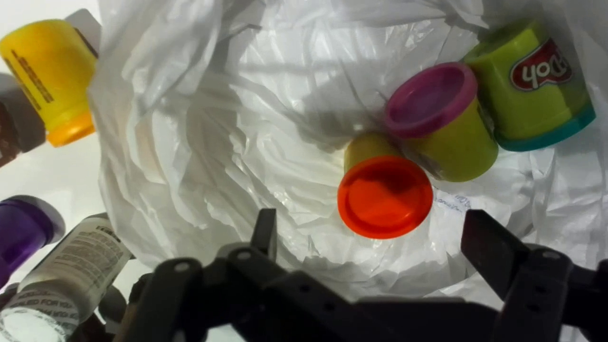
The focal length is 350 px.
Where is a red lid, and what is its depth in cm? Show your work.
Location: (385, 191)
Edge pixels: (338, 206), (431, 188)
Size in pixels = sqrt((431 - 338)^2 + (206 - 188)^2) = 95 px
Actual size ≈ 4.7 cm
Distance = focal length * actual size / size in pixels = 350 * 4.7 / 95 = 17.3 cm
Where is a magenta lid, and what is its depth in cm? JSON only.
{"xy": [431, 99], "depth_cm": 19.2}
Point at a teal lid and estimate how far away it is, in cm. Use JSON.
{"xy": [530, 144], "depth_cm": 18.3}
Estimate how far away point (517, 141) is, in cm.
18.7
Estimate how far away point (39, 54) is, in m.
0.175
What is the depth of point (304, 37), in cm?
20.0
